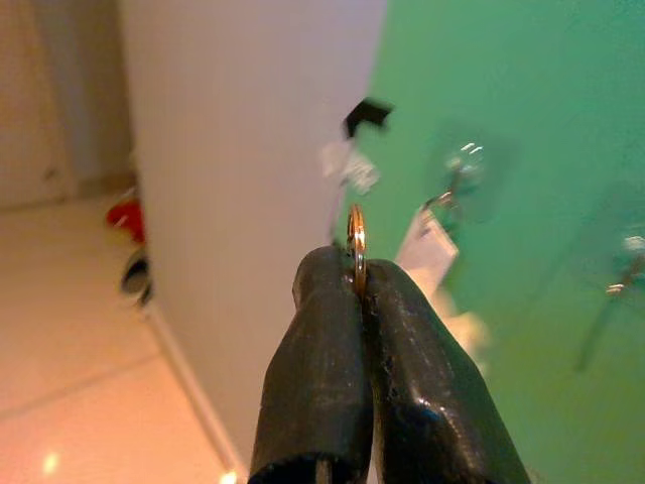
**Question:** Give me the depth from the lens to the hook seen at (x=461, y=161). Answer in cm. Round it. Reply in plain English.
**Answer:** The camera is 21 cm from the hook seen at (x=461, y=161).

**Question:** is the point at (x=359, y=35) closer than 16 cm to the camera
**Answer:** No

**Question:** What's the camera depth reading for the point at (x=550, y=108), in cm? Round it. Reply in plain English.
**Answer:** Somewhere near 17 cm.

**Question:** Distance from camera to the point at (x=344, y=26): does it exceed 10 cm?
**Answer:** Yes

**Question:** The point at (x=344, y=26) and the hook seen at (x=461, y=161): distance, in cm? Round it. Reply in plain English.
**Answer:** The distance is about 13 cm.

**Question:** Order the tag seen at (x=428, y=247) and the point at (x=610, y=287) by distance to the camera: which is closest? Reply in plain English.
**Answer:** The point at (x=610, y=287) is in front.

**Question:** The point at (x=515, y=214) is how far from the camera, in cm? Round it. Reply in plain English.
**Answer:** Approximately 19 cm.

